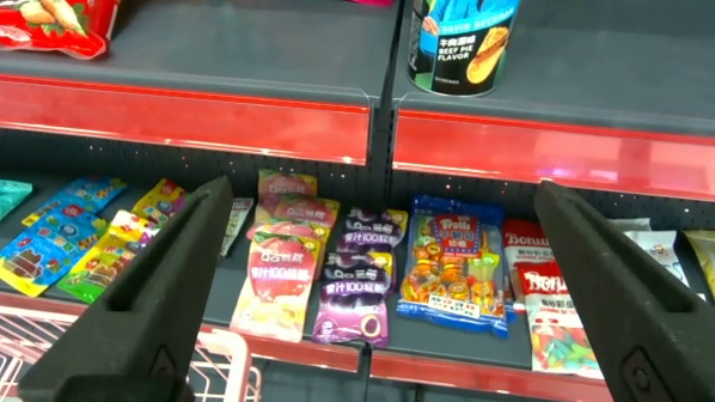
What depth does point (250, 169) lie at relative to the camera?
2.390 feet

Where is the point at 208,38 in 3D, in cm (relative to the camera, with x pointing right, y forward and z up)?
(-12.3, 32.2, 13.3)

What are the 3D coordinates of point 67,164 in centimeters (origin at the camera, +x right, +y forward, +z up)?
(-58.0, 77.3, 7.2)

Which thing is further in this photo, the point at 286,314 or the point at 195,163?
the point at 195,163

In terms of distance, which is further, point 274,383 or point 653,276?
point 274,383

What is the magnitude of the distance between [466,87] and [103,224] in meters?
0.689

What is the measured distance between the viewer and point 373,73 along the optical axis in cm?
28.2

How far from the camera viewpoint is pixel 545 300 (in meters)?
0.574

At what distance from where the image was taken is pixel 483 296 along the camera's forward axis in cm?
58.1

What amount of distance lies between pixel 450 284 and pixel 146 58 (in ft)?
1.584

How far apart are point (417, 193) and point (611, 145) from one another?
46.8 cm

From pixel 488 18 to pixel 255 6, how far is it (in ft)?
0.799

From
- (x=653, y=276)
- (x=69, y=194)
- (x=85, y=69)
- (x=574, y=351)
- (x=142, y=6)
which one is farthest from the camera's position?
(x=69, y=194)

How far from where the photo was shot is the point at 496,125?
247mm

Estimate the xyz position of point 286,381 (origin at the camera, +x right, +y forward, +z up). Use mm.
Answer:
(-165, 883, -414)

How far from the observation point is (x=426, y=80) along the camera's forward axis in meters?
0.262

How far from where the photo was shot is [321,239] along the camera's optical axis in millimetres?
643

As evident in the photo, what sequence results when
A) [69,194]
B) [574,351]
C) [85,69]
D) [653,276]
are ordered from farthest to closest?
[69,194] > [574,351] > [85,69] > [653,276]

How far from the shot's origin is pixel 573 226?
107mm

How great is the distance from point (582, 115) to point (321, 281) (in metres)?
0.462

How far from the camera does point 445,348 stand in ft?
1.822

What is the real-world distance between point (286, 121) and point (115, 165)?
654 millimetres

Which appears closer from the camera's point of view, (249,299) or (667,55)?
(667,55)
